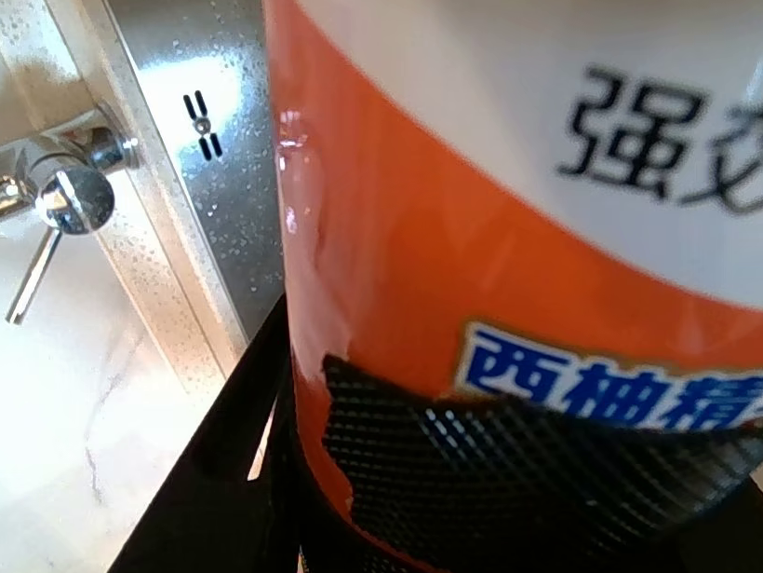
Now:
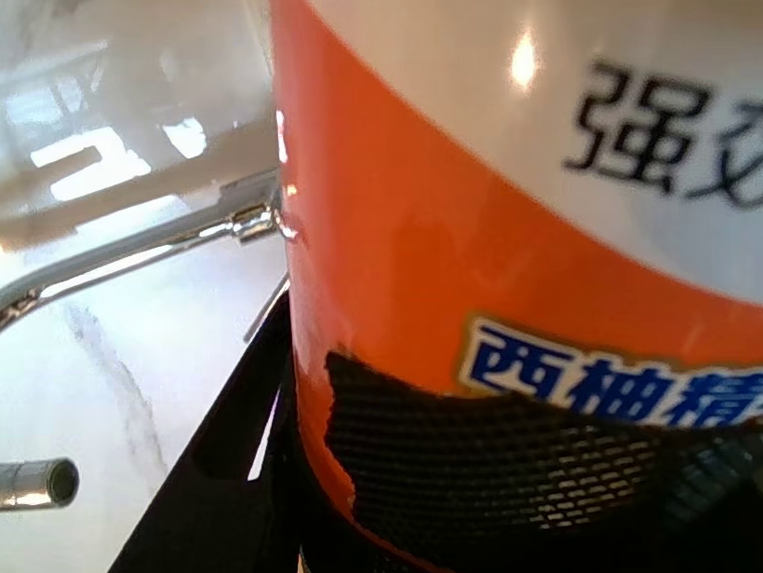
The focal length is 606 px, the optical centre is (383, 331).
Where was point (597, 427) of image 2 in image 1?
on the gripper
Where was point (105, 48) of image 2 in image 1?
out of view
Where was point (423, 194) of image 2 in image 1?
moved
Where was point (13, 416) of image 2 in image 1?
out of view
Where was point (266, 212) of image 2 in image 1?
[10, 183]
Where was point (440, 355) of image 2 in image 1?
moved
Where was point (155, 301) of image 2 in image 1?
out of view
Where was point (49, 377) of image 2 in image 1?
out of view
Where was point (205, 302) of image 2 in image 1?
out of view
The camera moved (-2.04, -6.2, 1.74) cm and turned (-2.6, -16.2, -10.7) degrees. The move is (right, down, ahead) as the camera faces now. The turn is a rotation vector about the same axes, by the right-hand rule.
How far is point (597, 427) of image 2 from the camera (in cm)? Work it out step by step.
Match in image 1: it moves with the camera, so can't triangulate
Estimated depth ≈ 6.2 cm
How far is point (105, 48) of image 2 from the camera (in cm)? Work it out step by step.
Match in image 1: out of view, so can't triangulate
Estimated depth ≈ 41.1 cm
